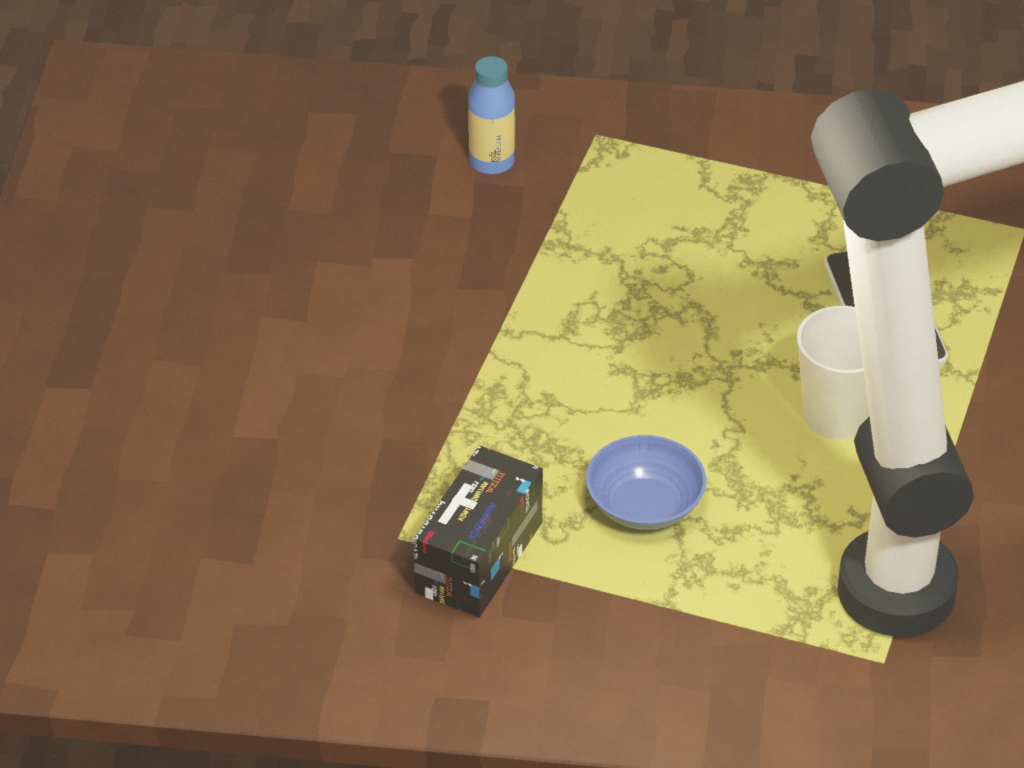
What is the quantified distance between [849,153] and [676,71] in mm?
1927

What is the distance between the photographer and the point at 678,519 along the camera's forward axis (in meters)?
2.547

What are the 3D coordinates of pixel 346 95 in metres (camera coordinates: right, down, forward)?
(-0.163, -0.285, 2.980)

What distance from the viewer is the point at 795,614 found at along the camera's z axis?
2.509 m

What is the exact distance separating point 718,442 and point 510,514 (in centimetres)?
24.5

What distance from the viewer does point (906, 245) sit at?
86.40 inches

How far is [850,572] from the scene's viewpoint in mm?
2495

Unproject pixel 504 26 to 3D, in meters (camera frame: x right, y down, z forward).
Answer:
(-0.010, -0.487, 4.115)

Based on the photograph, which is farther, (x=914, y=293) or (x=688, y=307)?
(x=688, y=307)

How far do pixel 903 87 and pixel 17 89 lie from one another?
118.0cm

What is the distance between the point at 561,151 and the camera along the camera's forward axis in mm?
2921

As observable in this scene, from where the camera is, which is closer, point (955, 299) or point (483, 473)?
point (483, 473)

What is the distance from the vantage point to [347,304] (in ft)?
9.092

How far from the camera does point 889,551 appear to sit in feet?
8.035

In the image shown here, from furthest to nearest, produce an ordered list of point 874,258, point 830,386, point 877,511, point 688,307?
point 688,307 → point 830,386 → point 877,511 → point 874,258

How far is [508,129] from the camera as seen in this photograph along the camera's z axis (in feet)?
9.406

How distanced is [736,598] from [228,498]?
44.6 cm
